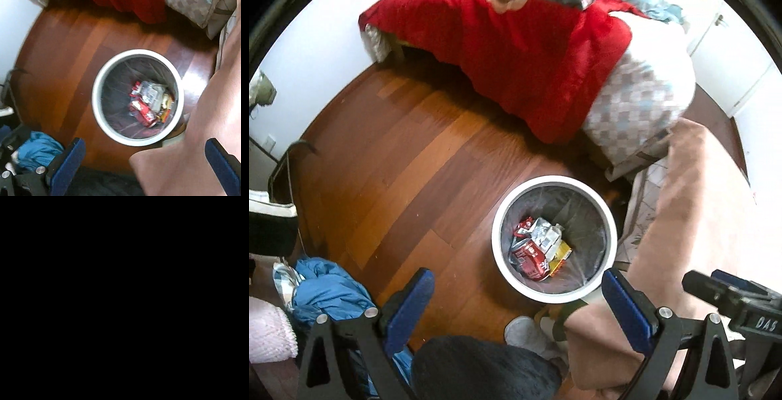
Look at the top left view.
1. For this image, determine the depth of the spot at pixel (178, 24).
596mm
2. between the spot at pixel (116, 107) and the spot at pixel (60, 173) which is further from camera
The spot at pixel (116, 107)
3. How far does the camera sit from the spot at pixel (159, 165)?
224mm
